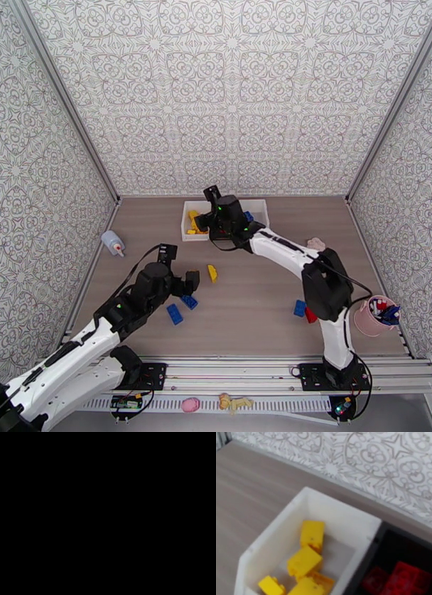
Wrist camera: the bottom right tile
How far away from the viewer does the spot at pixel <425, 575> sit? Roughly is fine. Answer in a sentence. The z-distance from the camera to the spot at pixel <425, 575> is 28 cm.
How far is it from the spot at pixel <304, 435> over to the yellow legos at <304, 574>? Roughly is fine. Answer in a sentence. The vector from the spot at pixel <304, 435> to the yellow legos at <304, 574> has a length of 29 cm.
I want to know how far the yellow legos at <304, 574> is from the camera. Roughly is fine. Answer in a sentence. Looking through the camera, the yellow legos at <304, 574> is about 28 cm away.
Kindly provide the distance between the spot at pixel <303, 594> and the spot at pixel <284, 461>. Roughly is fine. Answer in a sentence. The spot at pixel <303, 594> and the spot at pixel <284, 461> are 36 cm apart.
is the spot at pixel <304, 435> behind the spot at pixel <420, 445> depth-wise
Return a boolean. true
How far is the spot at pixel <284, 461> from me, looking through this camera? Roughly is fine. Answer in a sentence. The spot at pixel <284, 461> has a depth from the camera of 52 cm.
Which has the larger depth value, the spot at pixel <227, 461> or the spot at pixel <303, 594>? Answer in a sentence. From the camera's viewpoint, the farther of the spot at pixel <227, 461> and the spot at pixel <303, 594> is the spot at pixel <227, 461>.
